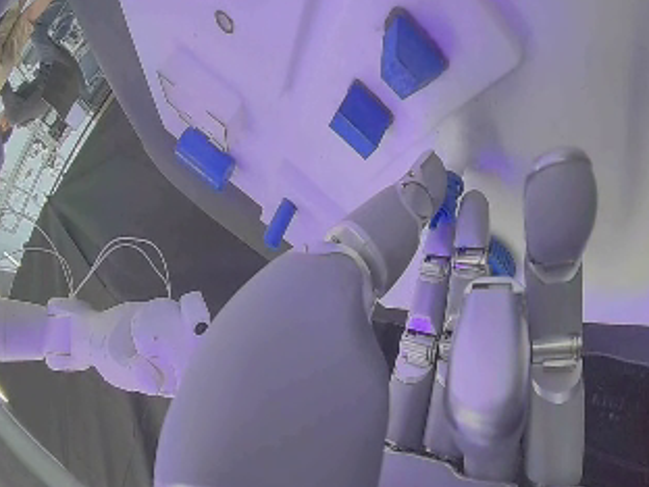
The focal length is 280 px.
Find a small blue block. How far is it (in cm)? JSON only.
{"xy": [410, 57], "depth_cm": 7.8}
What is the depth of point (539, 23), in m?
0.06
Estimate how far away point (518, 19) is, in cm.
6.6
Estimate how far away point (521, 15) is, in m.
0.06
